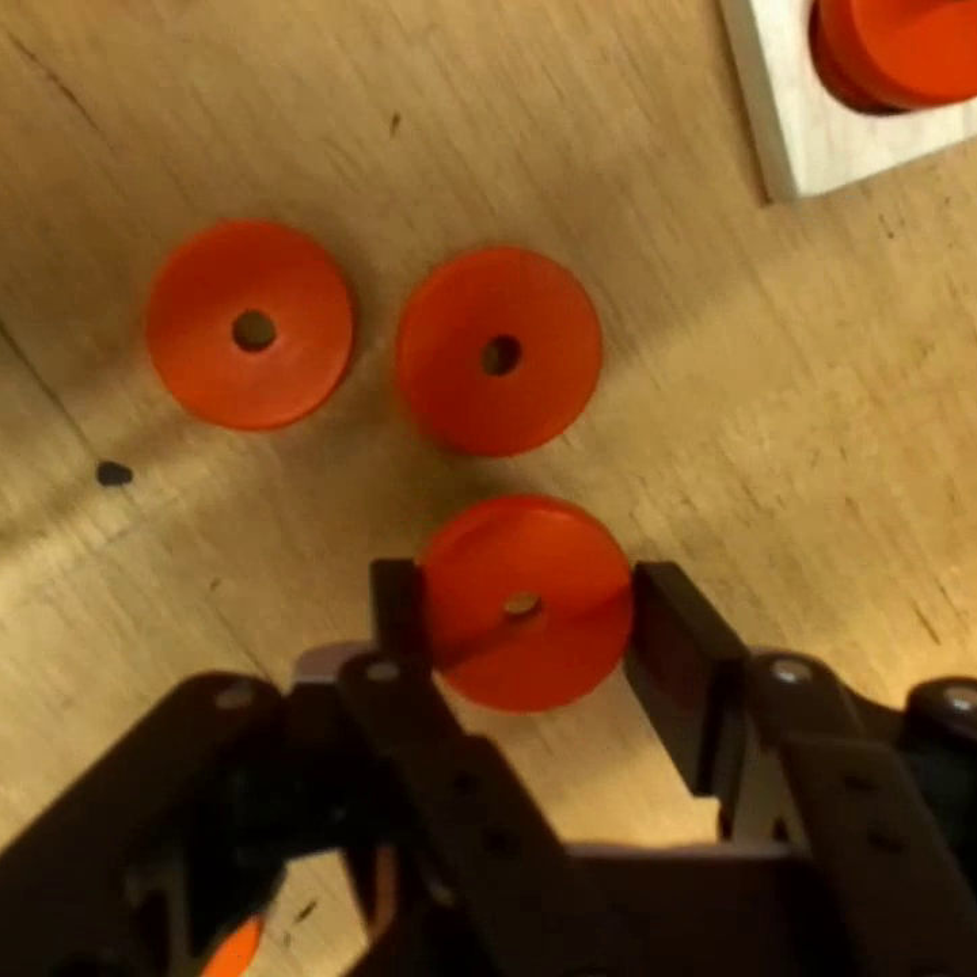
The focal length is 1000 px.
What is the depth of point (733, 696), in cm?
12.9
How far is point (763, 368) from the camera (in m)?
0.187
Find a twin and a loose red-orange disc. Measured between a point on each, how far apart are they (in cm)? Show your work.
Twin: at (250, 387), depth ≈ 17.3 cm
Loose red-orange disc: at (497, 406), depth ≈ 17.6 cm
Difference across the image ≈ 4.3 cm
Depth difference = 17.6 - 17.3 = 0.3 cm
Total distance = √(difference across the image² + depth difference²) = √(4.3² + 0.3²) = 4.3 cm
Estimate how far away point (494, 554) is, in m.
0.165
